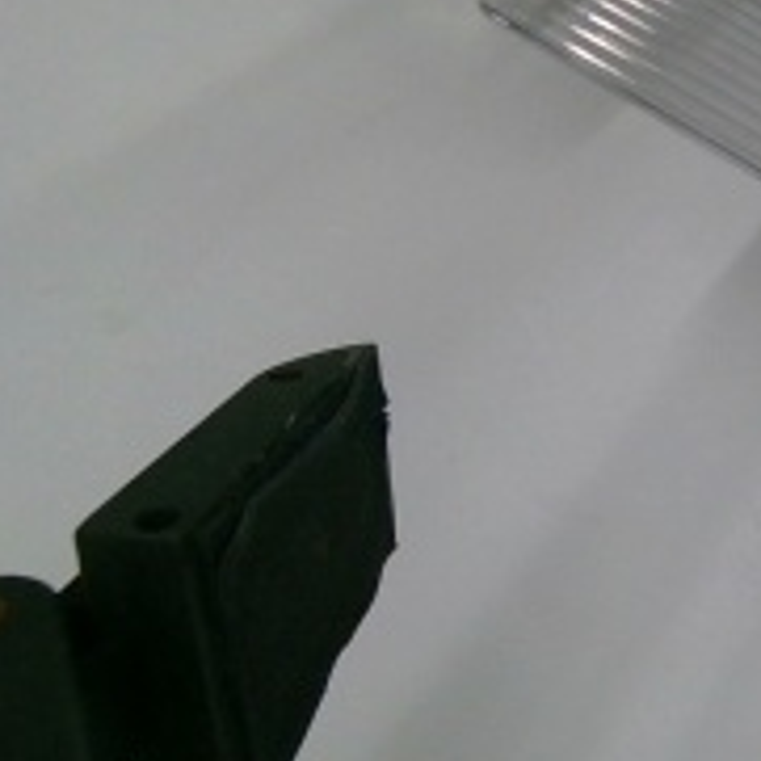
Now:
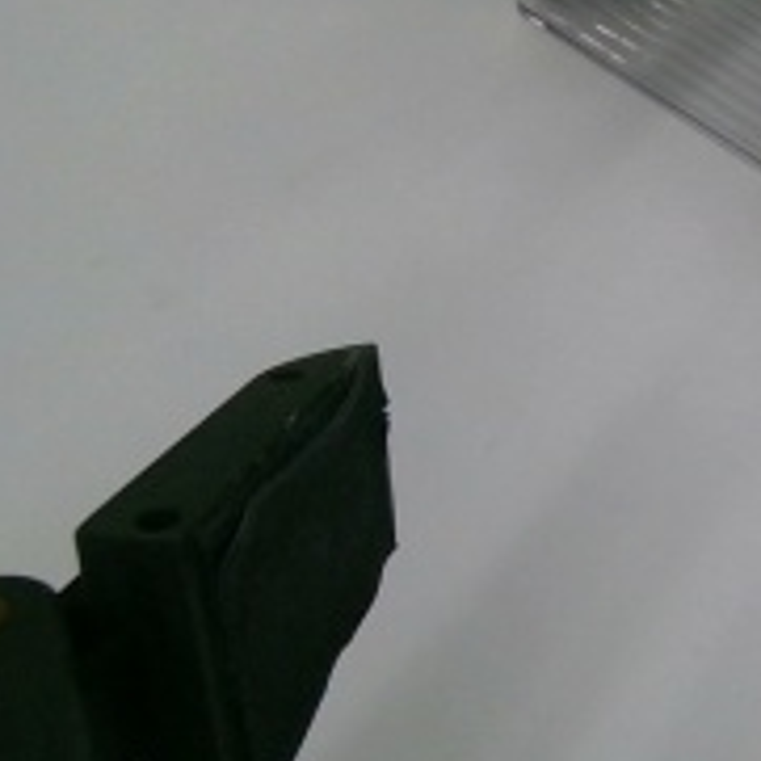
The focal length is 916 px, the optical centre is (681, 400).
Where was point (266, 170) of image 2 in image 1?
[220, 186]
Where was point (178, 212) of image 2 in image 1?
[129, 234]
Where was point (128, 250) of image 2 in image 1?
[78, 275]
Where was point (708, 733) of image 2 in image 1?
[680, 750]
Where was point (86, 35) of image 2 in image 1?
[33, 56]
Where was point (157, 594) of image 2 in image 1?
on the gripper
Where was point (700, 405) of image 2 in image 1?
[670, 410]
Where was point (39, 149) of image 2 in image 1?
out of view
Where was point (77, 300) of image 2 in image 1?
[26, 330]
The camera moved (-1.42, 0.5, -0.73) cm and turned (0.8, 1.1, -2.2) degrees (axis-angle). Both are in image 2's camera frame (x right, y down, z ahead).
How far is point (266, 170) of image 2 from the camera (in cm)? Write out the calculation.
Same point in image 1: (220, 186)
Lens distortion: small
Without the rotation = (220, 186) rotated by (-0.8, -1.1, 2.2) degrees = (208, 179)
Parallax in x = 208 - 266 = -58 px
Pixels from centre = 208 - 681 = -473 px
Depth = (focal length * move right - pixels from centre * move ahead) / parallax = (916 * (-1.42) - (-473) * (-0.73)) / (-58) = (-1300.72 - 345.29) / (-58) = -1646.01 / (-58) = 28.4 cm
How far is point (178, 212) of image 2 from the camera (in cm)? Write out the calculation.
Same point in image 1: (129, 234)
Lens distortion: small
Without the rotation = (129, 234) rotated by (-0.8, -1.1, 2.2) degrees = (113, 224)
Parallax in x = 113 - 178 = -65 px
Pixels from centre = 113 - 681 = -568 px
Depth = (focal length * move right - pixels from centre * move ahead) / parallax = (916 * (-1.42) - (-568) * (-0.73)) / (-65) = (-1300.72 - 414.64) / (-65) = -1715.36 / (-65) = 26.4 cm
